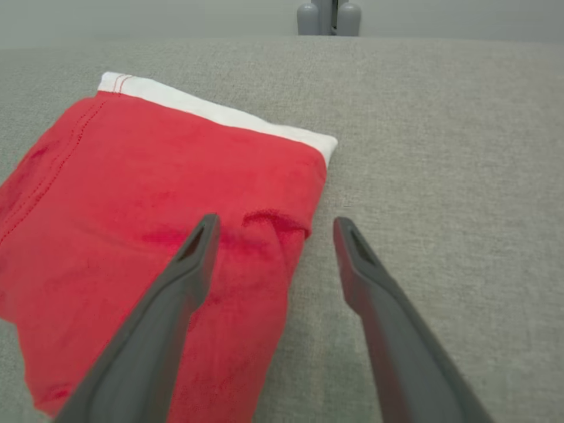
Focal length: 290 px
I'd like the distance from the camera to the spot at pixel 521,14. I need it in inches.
roughly 16.5 in
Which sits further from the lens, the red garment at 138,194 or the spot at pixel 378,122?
the spot at pixel 378,122
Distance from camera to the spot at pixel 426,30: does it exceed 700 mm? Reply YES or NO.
NO
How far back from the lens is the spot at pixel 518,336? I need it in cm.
roughly 12.8 cm
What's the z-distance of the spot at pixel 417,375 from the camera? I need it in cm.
roughly 5.8 cm
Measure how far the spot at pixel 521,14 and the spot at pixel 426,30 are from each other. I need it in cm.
roughly 13.5 cm
